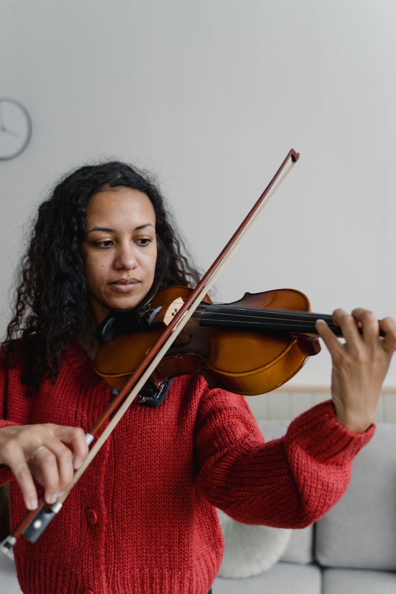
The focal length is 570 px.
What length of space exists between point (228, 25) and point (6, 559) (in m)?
2.18

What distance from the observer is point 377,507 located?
6.44 ft

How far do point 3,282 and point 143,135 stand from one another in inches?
35.5

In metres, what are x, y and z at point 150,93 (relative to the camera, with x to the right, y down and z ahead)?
(-0.20, -0.85, 2.40)

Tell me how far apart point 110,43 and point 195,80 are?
0.41 m

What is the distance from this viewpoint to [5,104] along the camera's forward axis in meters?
2.53

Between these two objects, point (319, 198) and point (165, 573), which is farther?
point (319, 198)

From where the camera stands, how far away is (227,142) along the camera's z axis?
2.32 meters

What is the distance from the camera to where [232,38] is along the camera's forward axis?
228 centimetres

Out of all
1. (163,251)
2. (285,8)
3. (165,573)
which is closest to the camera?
(165,573)

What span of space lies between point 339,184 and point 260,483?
65.2 inches

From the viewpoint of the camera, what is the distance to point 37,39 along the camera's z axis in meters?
2.50

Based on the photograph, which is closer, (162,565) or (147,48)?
(162,565)

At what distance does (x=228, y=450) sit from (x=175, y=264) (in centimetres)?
47

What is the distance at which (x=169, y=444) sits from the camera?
0.97 meters

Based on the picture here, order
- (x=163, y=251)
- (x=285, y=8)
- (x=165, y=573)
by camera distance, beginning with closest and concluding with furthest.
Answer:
(x=165, y=573) < (x=163, y=251) < (x=285, y=8)

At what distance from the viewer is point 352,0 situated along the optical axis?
216 centimetres

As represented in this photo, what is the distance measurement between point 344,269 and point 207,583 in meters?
1.48

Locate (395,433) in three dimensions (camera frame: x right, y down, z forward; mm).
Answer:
(702, 487, 2039)

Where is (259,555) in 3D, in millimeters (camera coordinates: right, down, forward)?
(206, 864, 1918)

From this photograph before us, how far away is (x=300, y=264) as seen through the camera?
2.27m

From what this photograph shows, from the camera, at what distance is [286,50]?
223cm
